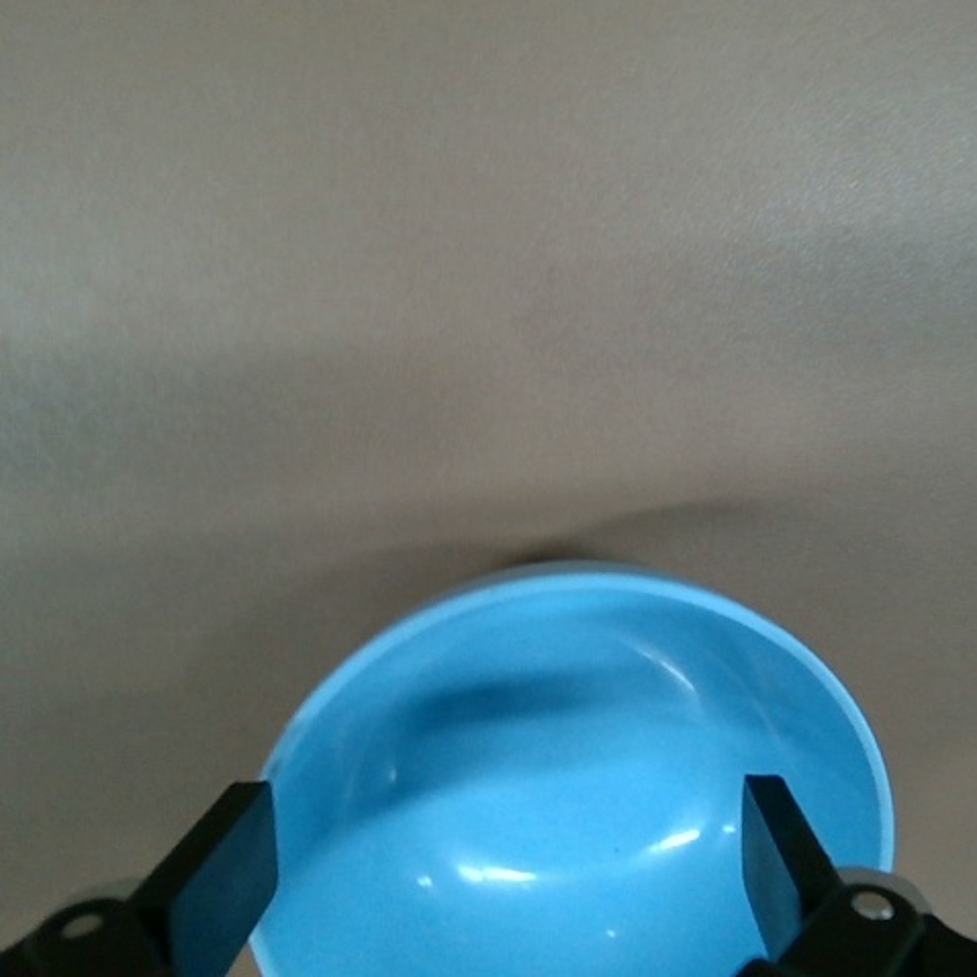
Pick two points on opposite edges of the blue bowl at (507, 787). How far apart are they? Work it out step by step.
Actual span ≈ 12.3 cm
Edges: (266, 770), (884, 770)
Span in pixels = 884 - 266 = 618 px
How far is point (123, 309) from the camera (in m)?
0.180
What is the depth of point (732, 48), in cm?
17.9
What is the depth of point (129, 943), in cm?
9.9
